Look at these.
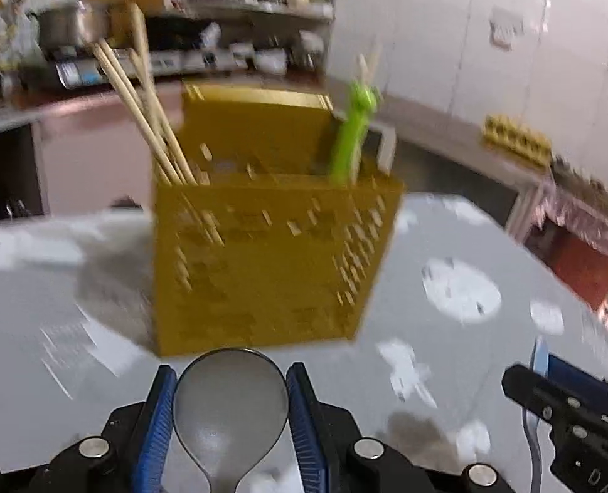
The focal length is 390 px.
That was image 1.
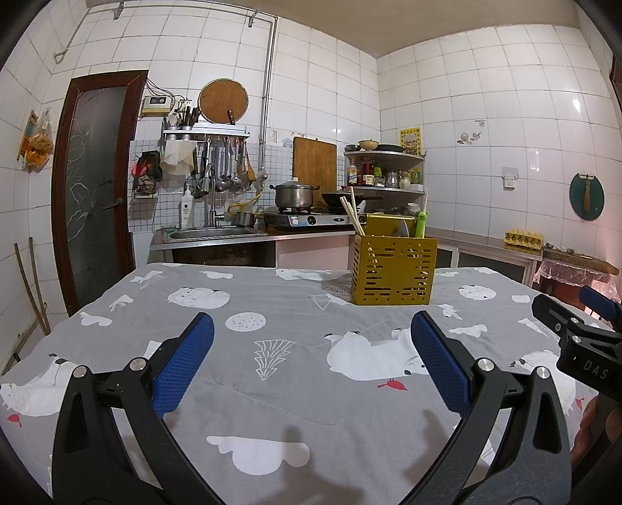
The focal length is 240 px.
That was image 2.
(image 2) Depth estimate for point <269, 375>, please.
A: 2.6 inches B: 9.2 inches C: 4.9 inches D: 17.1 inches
B
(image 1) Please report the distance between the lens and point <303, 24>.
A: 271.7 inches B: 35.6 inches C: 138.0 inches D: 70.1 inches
D
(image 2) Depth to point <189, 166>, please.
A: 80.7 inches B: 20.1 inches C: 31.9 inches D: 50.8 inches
D
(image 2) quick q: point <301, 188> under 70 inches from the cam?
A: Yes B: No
A
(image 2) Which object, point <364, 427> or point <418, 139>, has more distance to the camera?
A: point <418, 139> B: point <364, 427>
A
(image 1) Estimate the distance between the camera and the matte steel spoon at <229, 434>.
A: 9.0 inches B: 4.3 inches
B
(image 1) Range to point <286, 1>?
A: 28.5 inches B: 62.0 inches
B
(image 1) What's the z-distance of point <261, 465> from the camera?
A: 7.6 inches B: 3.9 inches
A
